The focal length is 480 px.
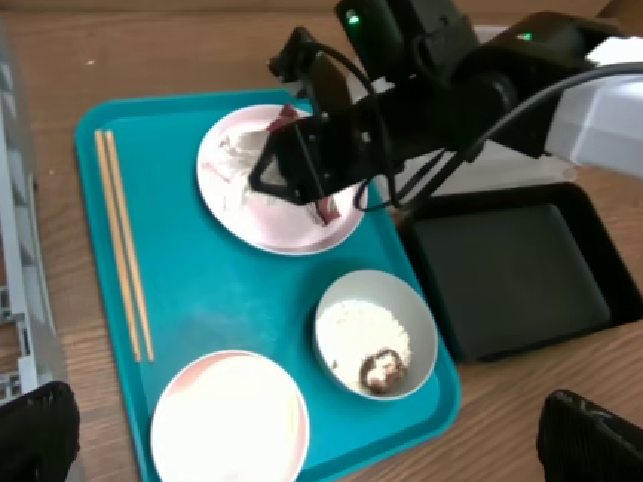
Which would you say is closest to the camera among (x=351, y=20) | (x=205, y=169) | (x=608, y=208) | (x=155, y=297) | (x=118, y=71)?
(x=351, y=20)

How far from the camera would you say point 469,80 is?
281mm

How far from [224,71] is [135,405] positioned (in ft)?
1.283

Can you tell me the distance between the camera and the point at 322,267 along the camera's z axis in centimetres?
50.3

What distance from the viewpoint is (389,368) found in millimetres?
449

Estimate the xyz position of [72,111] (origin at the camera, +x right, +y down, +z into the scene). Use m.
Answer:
(-0.259, -0.134, 0.492)

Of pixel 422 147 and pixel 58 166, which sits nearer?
pixel 422 147

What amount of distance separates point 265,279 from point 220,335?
2.82 inches

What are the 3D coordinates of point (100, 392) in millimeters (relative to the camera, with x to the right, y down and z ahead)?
(-182, 124, 391)

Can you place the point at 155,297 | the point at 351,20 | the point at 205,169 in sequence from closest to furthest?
the point at 351,20, the point at 155,297, the point at 205,169

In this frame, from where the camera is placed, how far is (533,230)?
2.035ft

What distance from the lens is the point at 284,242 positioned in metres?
0.495

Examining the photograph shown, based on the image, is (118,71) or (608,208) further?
(608,208)

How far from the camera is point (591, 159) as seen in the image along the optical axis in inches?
10.53

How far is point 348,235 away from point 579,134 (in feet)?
0.906

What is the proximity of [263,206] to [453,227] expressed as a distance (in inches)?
9.15

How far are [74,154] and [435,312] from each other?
0.399 metres

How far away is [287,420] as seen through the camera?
39.7 centimetres

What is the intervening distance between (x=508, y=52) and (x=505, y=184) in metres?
0.342

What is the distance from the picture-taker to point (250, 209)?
49.9 centimetres

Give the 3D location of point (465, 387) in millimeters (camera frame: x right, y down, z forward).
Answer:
(148, 151, 498)

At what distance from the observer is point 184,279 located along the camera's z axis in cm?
45.2
